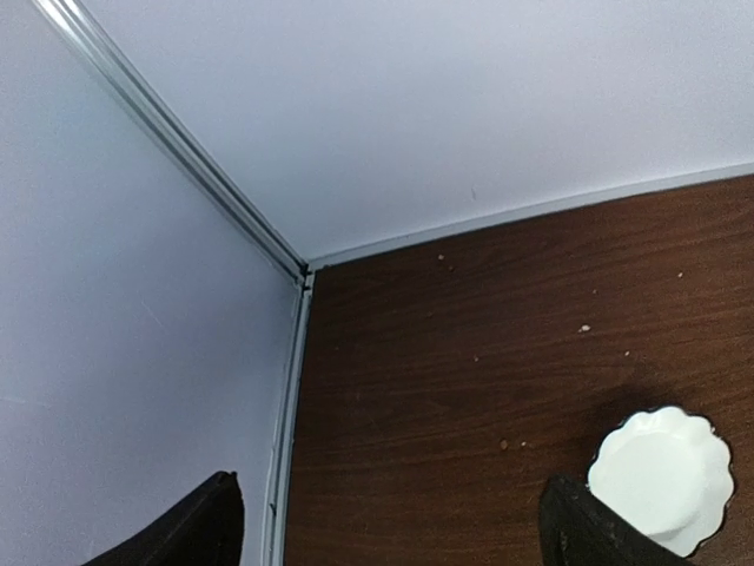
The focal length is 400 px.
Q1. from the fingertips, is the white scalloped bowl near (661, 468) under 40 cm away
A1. yep

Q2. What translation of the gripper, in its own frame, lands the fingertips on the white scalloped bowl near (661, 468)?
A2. 23.4 cm to the right, 15.8 cm down, 11.7 cm forward

